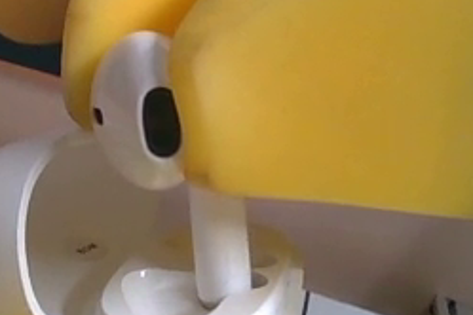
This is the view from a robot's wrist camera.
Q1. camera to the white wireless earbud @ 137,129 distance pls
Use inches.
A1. 2.8

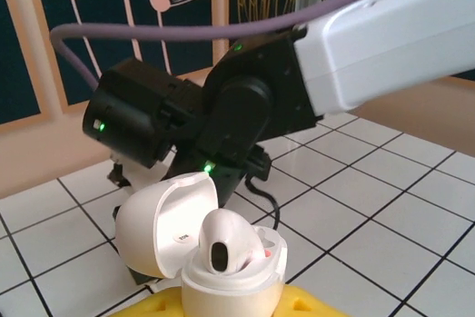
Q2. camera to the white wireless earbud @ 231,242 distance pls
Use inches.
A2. 2.9

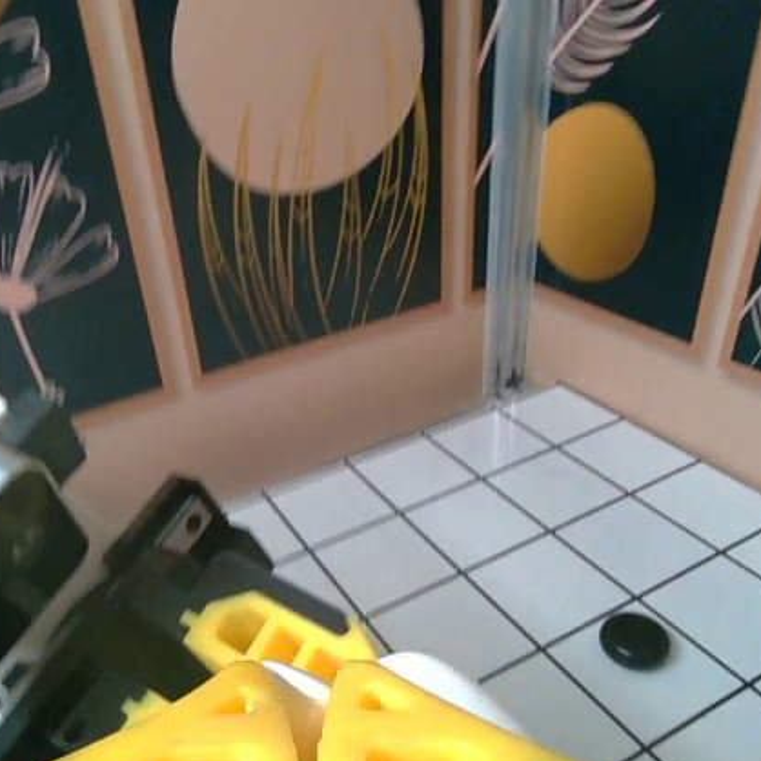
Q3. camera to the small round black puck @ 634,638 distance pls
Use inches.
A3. 21.1

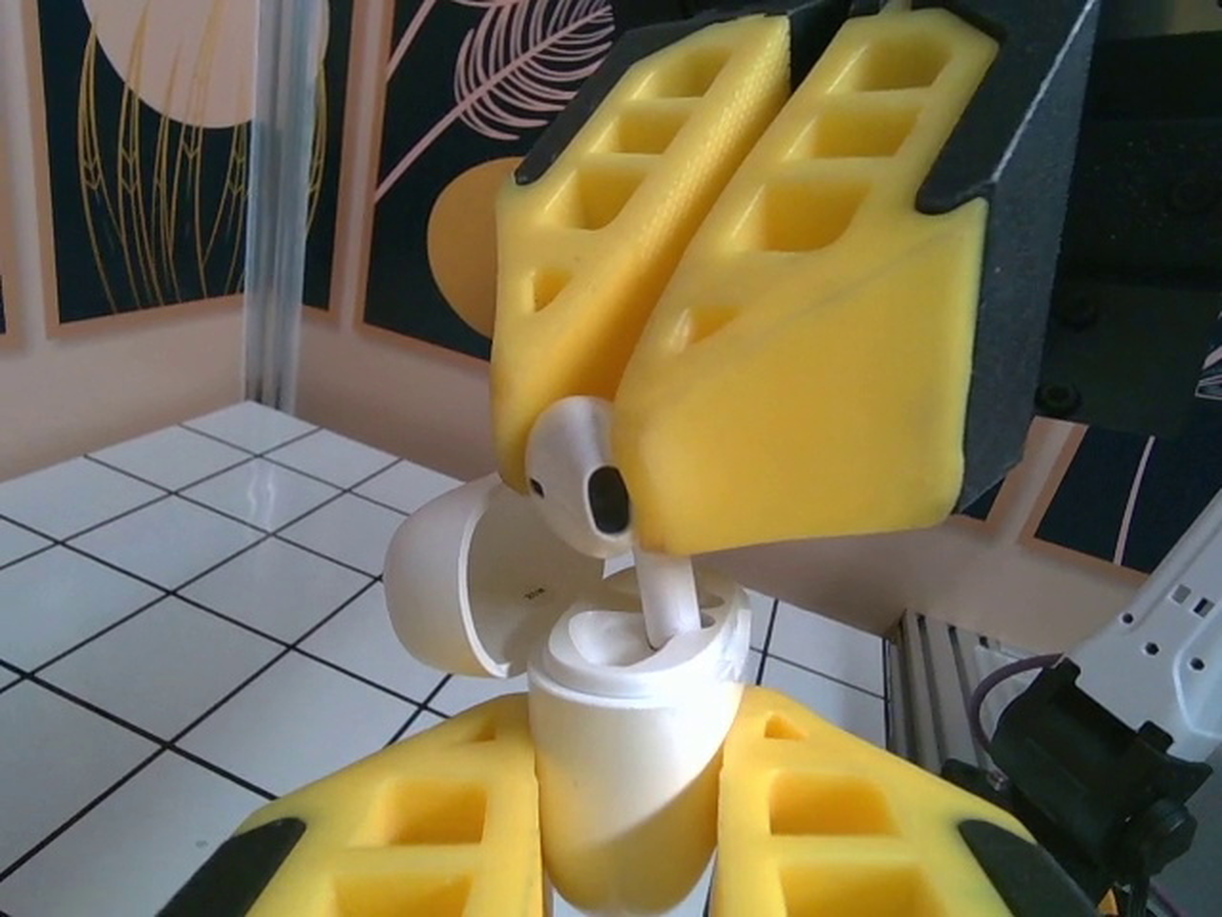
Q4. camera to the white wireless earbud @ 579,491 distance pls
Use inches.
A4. 2.7

